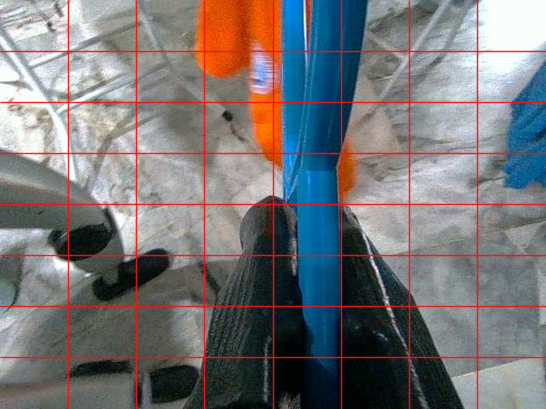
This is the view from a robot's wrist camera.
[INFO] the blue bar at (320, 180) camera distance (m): 0.065
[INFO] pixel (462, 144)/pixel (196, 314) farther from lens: pixel (462, 144)
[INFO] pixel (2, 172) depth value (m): 0.380
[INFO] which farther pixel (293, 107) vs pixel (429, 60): pixel (429, 60)
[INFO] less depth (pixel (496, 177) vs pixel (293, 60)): pixel (293, 60)
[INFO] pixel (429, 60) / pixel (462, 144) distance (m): 0.357
